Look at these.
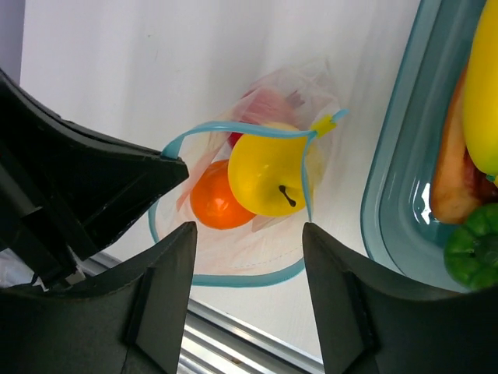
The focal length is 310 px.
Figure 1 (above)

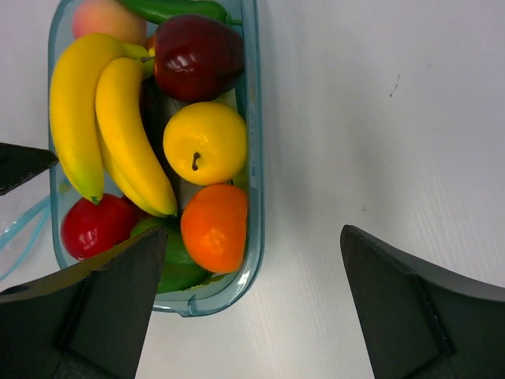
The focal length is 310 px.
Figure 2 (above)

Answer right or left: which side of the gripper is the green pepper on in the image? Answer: left
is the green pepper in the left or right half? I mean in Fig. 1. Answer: right
